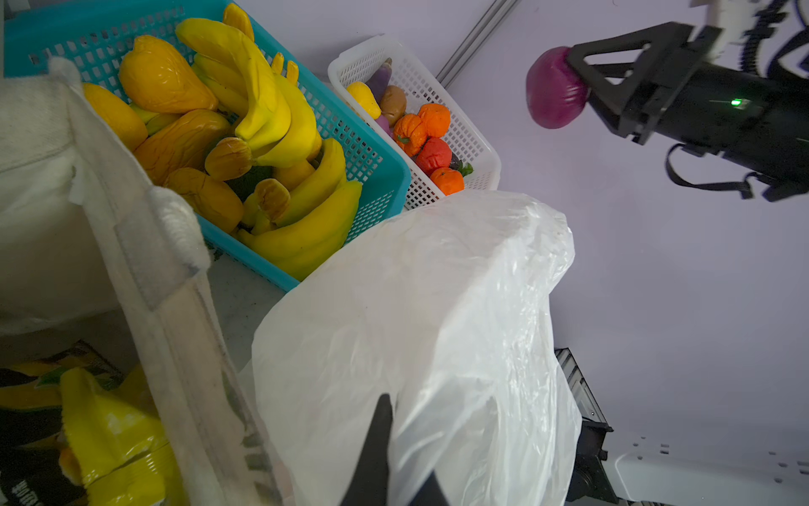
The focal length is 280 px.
Suppose someone exchanges the positions of the round purple toy vegetable @ <553, 94> and the cream canvas tote @ <167, 307>; where would the round purple toy vegetable @ <553, 94> sit relative to the cream canvas tote @ <167, 307> in the photo, right or left?
A) right
B) left
B) left
Assuming the round purple toy vegetable @ <553, 94> and the cream canvas tote @ <167, 307> were identical in real size, which would cover more pixels, the round purple toy vegetable @ <553, 94> or the cream canvas tote @ <167, 307>?
A) the round purple toy vegetable
B) the cream canvas tote
B) the cream canvas tote
Viewed in portrait after an anticlockwise quarter-turn, does the cream canvas tote @ <167, 307> lie toward the top or bottom?
A) top
B) bottom
B) bottom
Does reaching the cream canvas tote @ <167, 307> with the camera take a longer move than reaching the round purple toy vegetable @ <553, 94>?
A) no
B) yes
A) no
